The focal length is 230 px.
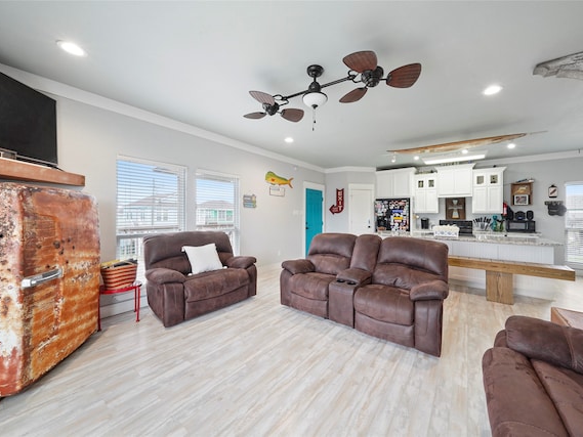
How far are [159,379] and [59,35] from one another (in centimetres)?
283

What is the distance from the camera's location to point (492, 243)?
3.57 m

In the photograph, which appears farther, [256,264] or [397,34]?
[256,264]

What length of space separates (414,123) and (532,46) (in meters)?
1.63

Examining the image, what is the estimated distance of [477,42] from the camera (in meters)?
1.77

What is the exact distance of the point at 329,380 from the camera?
181 cm

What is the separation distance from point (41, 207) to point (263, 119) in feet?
8.41

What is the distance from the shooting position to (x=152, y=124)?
3.45 m

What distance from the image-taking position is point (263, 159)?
5.10 meters

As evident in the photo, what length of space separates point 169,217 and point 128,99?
63.6 inches

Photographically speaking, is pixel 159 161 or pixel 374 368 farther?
pixel 159 161

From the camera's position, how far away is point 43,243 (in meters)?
1.90

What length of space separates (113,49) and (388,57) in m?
2.40

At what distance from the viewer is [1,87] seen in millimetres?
2226

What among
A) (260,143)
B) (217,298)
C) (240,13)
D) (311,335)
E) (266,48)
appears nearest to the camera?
(240,13)

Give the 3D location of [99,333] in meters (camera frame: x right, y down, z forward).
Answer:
(-2.04, 1.23, 2.61)

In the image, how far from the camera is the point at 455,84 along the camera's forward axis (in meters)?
2.35

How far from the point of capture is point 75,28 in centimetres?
186

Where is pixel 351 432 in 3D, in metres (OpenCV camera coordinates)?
(0.37, 1.28, 1.37)

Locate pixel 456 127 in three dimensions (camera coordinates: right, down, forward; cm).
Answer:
(261, -144, 350)

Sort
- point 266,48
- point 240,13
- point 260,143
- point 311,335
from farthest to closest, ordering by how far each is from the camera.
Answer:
1. point 260,143
2. point 311,335
3. point 266,48
4. point 240,13

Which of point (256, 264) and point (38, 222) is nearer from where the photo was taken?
point (38, 222)

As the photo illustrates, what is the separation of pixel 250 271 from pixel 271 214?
6.64ft
